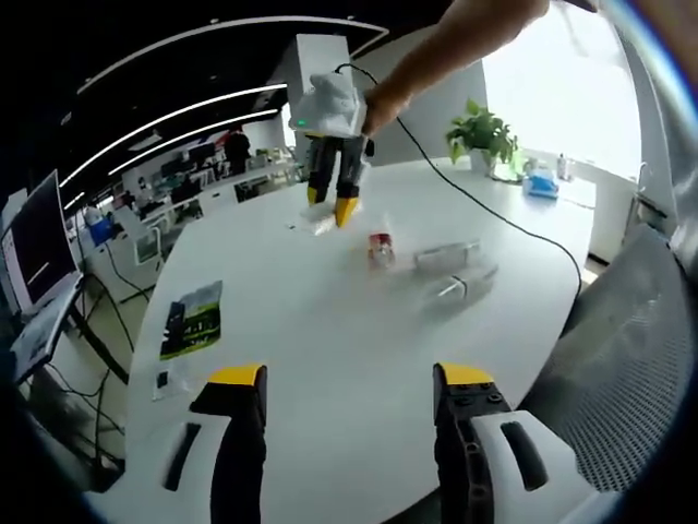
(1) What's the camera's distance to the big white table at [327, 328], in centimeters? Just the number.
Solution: 26.1
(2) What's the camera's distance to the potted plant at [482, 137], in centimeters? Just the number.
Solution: 82.3
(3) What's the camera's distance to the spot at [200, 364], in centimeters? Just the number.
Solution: 21.8
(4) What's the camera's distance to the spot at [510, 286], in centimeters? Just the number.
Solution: 26.9
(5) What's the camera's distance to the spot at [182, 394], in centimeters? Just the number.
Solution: 17.7
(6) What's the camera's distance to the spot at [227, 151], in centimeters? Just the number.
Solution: 340.2
